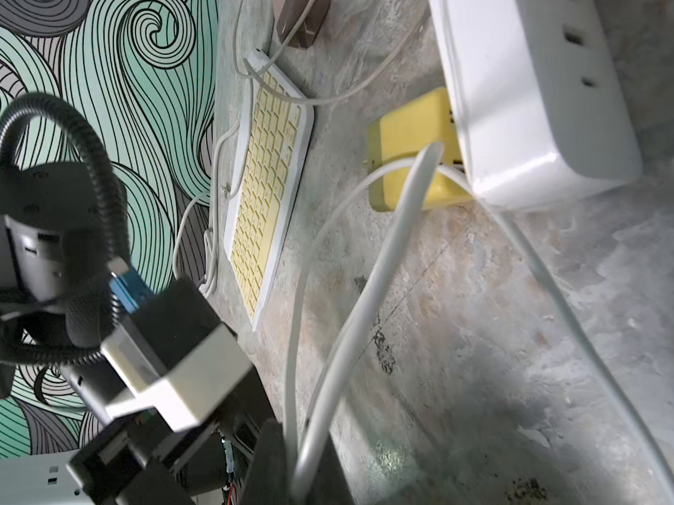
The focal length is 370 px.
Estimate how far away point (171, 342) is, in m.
0.14
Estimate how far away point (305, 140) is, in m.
0.28
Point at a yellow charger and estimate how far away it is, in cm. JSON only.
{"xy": [420, 122], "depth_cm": 14.4}
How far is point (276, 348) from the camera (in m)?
0.35
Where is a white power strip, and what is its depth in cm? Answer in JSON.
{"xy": [548, 141], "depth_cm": 8.6}
